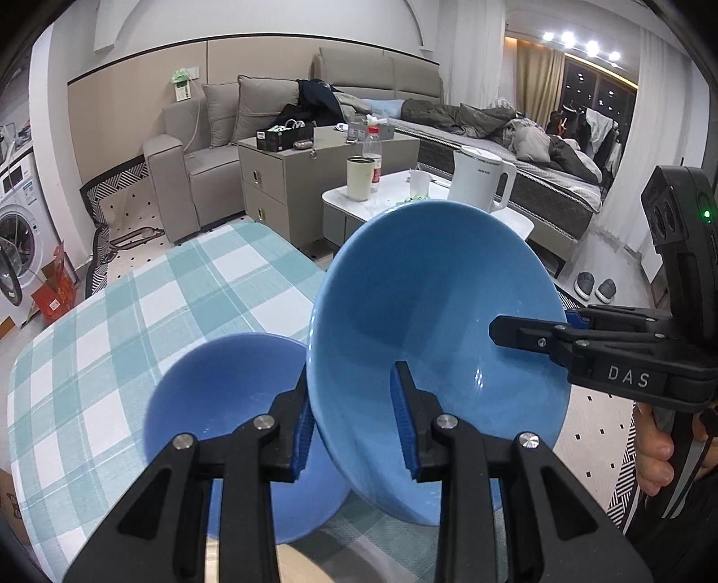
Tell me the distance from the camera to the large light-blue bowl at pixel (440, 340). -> 7 in
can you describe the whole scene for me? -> a gripper is holding a light blue bowl over a table with a checked cloth, next to another blue bowl, and a second gripper held by a person is at the right. behind the table there's a grey sofa, a cabinet, a small white table with a kettle and cups, and a messy bed. a front-loading washing machine is partly visible on the left.
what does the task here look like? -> handling or stacking blue bowls
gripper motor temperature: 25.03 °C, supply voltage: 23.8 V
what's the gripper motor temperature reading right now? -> the gripper motor temperature is 25.03 °C.
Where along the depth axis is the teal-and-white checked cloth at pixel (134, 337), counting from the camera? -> 12 in
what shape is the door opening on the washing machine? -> it's round.
